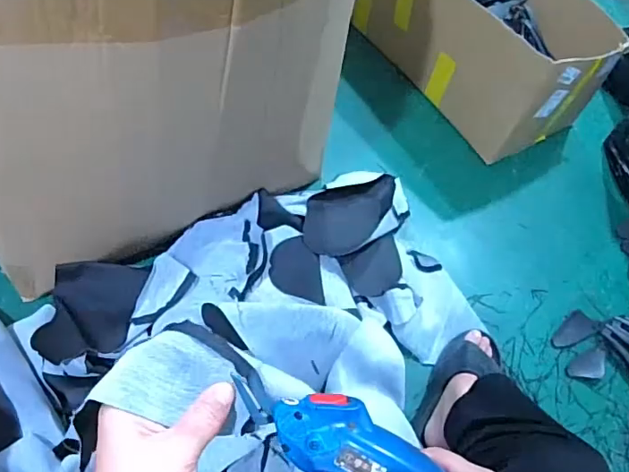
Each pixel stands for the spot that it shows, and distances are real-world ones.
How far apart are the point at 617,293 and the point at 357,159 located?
630 millimetres

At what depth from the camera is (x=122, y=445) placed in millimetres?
280

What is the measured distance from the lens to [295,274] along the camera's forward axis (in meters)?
0.826

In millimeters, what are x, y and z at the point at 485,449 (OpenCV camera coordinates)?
(195, 221, 550)

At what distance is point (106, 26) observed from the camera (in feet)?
1.394

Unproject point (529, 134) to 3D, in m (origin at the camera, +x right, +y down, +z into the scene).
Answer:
(0.468, -0.234, 1.120)

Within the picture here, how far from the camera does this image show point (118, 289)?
2.457ft

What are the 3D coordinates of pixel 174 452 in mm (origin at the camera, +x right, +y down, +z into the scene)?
(-76, 120, 281)

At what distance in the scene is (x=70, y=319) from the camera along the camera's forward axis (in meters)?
0.714

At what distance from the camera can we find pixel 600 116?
1356mm

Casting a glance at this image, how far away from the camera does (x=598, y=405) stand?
3.096ft

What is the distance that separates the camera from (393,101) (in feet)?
3.909

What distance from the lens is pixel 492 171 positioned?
1.148m
